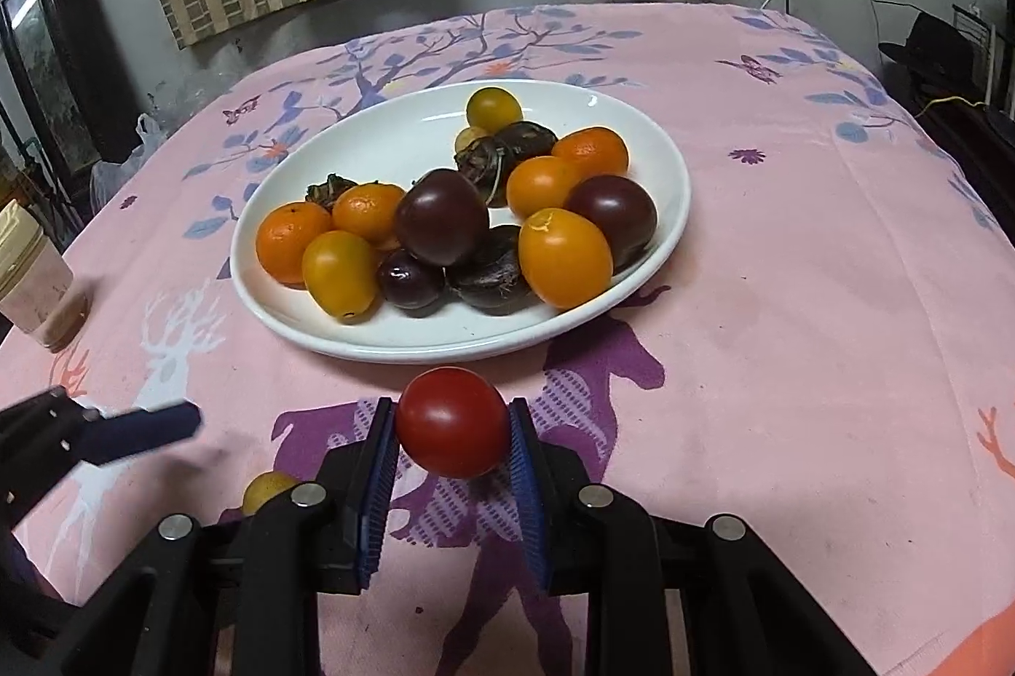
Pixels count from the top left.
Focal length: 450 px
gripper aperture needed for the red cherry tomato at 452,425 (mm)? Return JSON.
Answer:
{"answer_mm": 30}
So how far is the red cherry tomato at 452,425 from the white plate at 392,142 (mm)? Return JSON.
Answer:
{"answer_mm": 261}
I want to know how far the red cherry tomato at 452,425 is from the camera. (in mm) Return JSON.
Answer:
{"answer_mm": 107}
